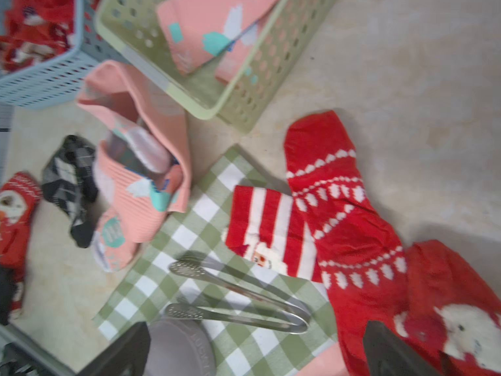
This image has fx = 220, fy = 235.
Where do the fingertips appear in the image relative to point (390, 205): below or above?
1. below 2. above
1.
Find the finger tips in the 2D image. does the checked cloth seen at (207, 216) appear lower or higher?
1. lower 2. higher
2.
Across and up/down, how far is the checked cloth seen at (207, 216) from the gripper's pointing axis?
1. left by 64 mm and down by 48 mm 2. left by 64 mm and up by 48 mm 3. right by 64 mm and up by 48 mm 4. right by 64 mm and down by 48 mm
1.
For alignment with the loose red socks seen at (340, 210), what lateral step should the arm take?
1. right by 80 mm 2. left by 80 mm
1.
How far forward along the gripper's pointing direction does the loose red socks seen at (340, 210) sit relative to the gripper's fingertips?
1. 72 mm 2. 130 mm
2.
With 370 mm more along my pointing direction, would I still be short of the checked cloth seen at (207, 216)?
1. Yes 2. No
2.
